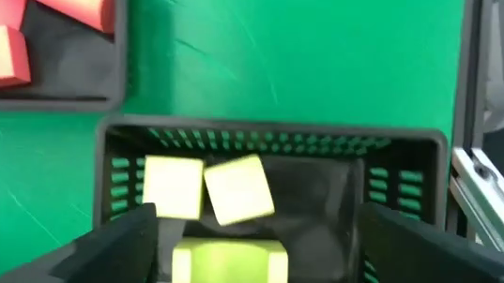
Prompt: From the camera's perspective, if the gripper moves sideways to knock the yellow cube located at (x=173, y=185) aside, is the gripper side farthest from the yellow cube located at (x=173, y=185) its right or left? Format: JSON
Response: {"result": "right"}

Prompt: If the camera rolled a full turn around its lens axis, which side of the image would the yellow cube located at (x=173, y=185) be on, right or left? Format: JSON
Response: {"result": "left"}

